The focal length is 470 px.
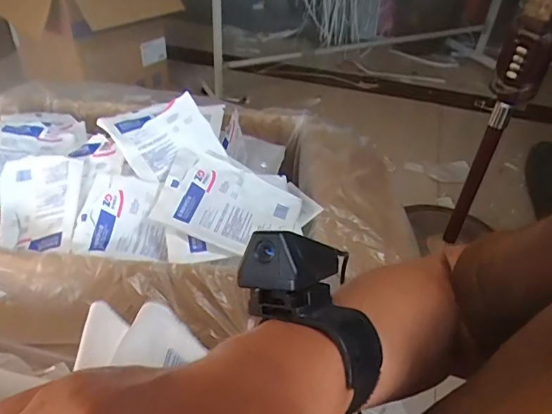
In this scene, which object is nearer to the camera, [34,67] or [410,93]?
[34,67]

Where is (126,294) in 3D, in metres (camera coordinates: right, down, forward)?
(-0.197, 0.115, 0.614)

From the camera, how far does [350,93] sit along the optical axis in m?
2.850

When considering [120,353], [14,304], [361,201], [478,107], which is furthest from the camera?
[478,107]

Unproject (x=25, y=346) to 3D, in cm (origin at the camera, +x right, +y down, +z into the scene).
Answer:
(-32.9, 18.4, 61.4)

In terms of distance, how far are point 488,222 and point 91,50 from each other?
1635 millimetres

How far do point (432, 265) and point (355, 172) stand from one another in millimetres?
552

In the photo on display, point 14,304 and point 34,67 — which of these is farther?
point 34,67

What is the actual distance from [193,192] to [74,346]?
10.19 inches

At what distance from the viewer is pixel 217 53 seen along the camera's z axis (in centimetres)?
206.2

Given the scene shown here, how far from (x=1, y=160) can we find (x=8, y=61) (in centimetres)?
129.7

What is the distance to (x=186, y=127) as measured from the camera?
2.350 ft

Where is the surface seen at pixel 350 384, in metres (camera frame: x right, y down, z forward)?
(0.035, 0.084, 0.220)

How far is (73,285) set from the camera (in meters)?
0.586

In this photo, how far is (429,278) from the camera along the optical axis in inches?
11.70

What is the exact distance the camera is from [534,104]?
1886 millimetres

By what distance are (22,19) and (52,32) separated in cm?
12.0

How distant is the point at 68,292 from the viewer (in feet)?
1.921

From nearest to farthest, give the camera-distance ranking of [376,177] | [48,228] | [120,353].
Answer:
1. [120,353]
2. [48,228]
3. [376,177]

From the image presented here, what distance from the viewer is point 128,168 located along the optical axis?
27.78 inches

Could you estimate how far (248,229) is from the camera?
0.657 metres

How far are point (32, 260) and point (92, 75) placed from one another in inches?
57.47

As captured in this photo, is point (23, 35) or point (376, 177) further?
point (23, 35)
